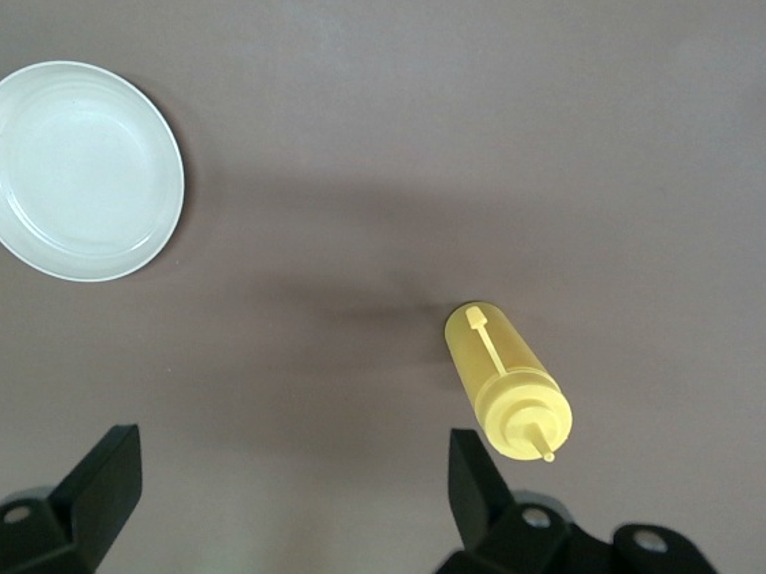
How far is the yellow squeeze bottle from the end effector fingertips? about 25 centimetres
